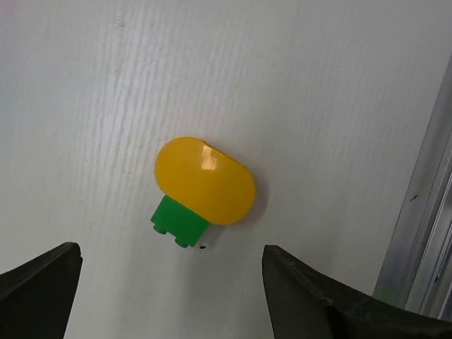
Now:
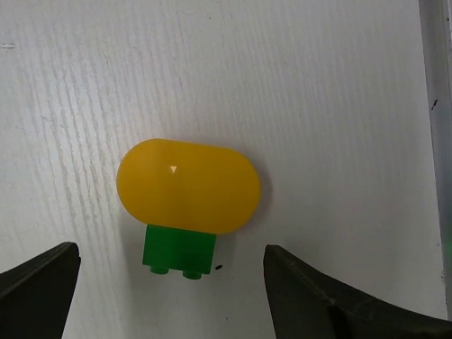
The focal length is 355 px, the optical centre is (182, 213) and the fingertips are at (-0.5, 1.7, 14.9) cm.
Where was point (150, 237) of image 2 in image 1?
[164, 204]
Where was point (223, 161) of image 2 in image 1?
[236, 173]
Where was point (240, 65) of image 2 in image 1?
[281, 109]
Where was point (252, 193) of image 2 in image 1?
[247, 203]
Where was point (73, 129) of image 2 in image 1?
[141, 103]
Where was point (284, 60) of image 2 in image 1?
[314, 120]
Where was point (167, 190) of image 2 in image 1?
[189, 177]
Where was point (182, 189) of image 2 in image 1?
[200, 181]
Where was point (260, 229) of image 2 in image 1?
[246, 231]
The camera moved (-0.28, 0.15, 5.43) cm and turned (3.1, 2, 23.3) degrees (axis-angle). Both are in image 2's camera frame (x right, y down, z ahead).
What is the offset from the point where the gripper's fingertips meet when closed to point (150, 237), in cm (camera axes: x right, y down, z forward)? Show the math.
Same point in image 1: (164, 204)
Lens distortion: small
Without the rotation = (164, 204) rotated by (-3.1, -2, -23.3) degrees = (154, 233)
Shift in x = 154 - 150 = 4 px, too small to triangulate
Depth by eye ≈ 16.4 cm
Right of the camera = (x - centre x) * depth / focal length = (150 - 182) * 16.4 / 355 = -1.5 cm
Down from the camera = (y - centre y) * depth / focal length = (237 - 213) * 16.4 / 355 = 1.1 cm
From the fingertips = (right, down, depth) - fingertips = (-1.5, 1.1, 16.4) - (-0.5, 1.7, 14.9) = (-1.0, -0.6, 1.5) cm
If I closed now, would that point be between the fingertips? maybe
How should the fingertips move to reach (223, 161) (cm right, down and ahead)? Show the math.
Same point in image 1: (236, 173)
Lens distortion: small
Without the rotation = (236, 173) rotated by (-3.1, -2, -23.3) degrees = (207, 177)
Shift in x = 207 - 223 = -16 px
Pixels from centre = 207 - 182 = 25 px
Depth = (focal length * move right - pixels from centre * move ahead) / shift = (355 * (-0.28) - 25 * 5.43) / (-16) = (-99.4 - 135.75) / (-16) = -235.15 / (-16) = 14.7 cm
Right of the camera = (x - centre x) * depth / focal length = (223 - 182) * 14.7 / 355 = 1.7 cm
Down from the camera = (y - centre y) * depth / focal length = (161 - 213) * 14.7 / 355 = -2.2 cm
From the fingertips = (right, down, depth) - fingertips = (1.7, -2.2, 14.7) - (-0.5, 1.7, 14.9) = (2.2, -3.9, -0.2) cm
If I closed now, would that point be between the fingertips? no
